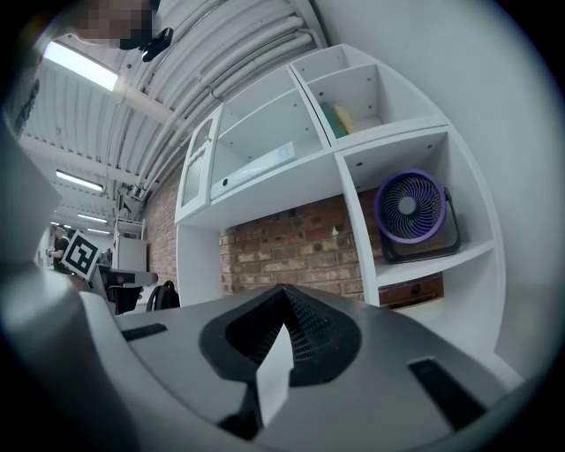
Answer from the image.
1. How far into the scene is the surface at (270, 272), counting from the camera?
63.2 centimeters
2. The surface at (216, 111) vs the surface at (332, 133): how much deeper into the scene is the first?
32.8 centimeters
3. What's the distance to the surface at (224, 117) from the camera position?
58.0 centimeters
